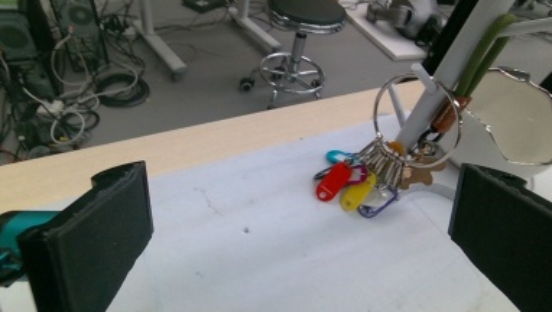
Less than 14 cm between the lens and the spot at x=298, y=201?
No
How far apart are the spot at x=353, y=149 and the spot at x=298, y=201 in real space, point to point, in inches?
Approximately 4.6 in.
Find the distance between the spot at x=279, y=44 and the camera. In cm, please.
Depth: 170.9 cm.
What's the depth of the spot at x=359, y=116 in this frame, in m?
0.480 m.
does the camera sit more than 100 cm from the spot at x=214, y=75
Yes
